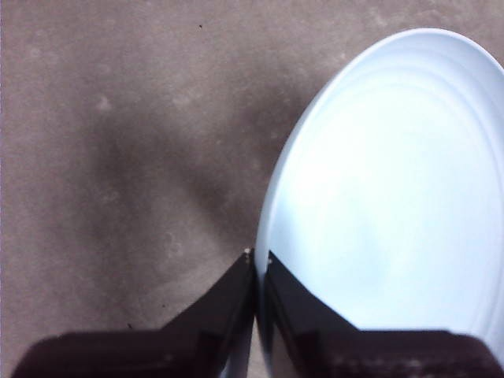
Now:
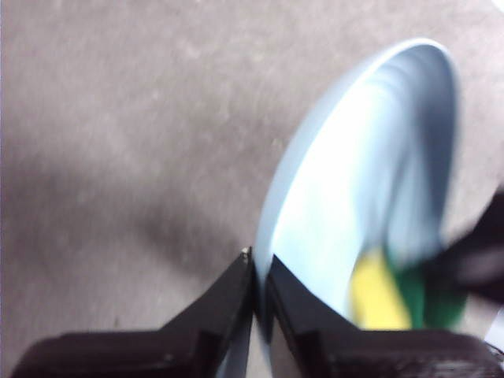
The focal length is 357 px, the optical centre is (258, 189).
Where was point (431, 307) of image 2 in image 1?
out of view
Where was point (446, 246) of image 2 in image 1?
out of view
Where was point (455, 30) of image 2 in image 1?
out of view
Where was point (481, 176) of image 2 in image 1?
out of view
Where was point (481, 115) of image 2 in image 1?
out of view
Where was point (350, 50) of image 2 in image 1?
out of view
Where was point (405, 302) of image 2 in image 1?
out of view
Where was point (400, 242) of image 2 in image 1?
out of view
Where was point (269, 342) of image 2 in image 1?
on the gripper
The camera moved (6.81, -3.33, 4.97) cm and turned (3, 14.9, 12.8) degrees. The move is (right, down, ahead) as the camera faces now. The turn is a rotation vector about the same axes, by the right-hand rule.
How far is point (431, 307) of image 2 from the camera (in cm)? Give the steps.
In image 1: out of view, so can't triangulate
Depth ≈ 18.6 cm
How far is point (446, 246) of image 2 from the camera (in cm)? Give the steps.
In image 1: out of view, so can't triangulate
Depth ≈ 19.5 cm
